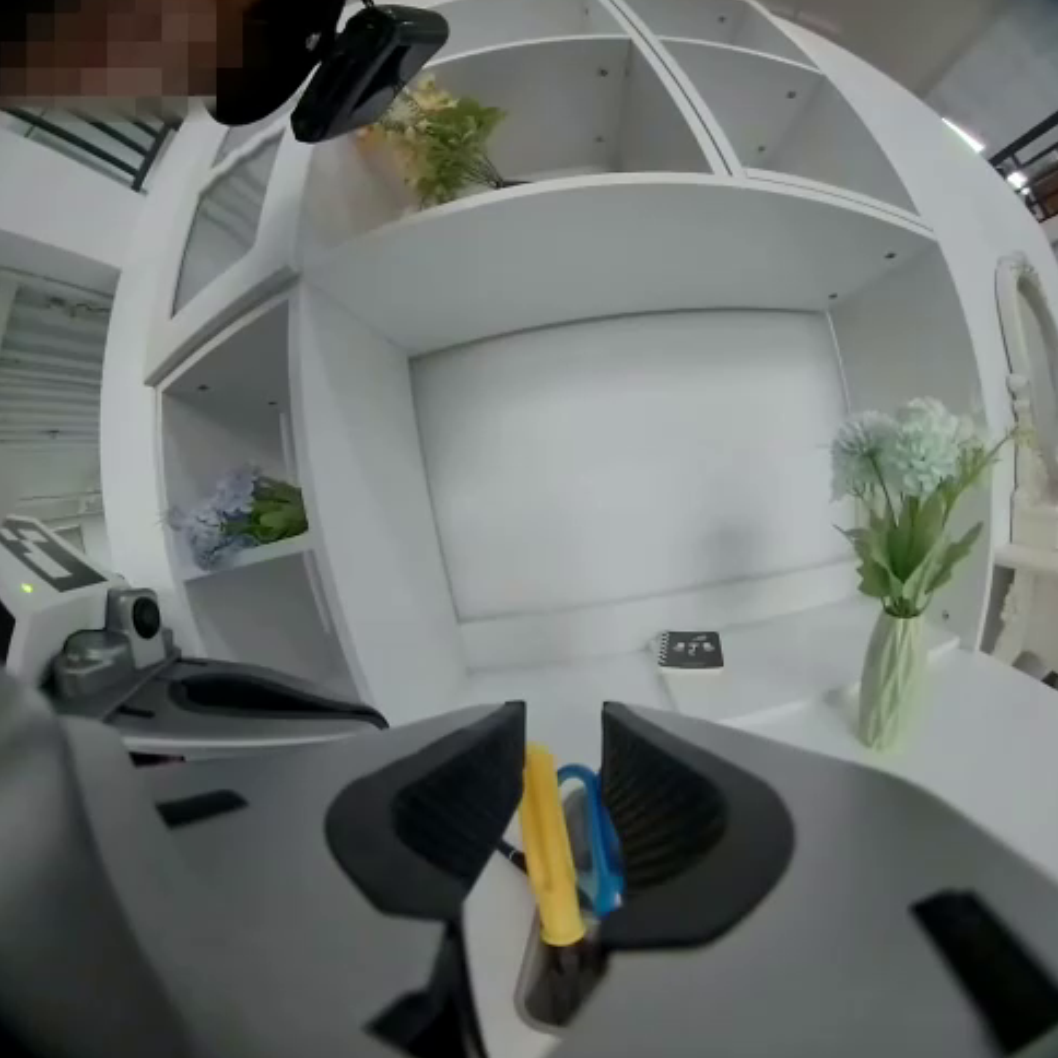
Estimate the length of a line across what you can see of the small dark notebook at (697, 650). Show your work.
Actual size ~ 8.6 cm
Endpoints: (656, 650), (720, 650)
Size in pixels = 720 - 656 = 64 px
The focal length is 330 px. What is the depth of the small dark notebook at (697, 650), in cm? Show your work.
Distance = focal length * actual size / size in pixels = 330 * 8.6 / 64 = 44.3 cm
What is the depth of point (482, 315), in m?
0.38
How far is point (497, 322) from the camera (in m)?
0.41
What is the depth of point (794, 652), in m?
0.37
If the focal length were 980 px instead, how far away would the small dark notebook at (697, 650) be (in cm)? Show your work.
Distance = focal length * actual size / size in pixels = 980 * 8.6 / 64 = 131.7 cm
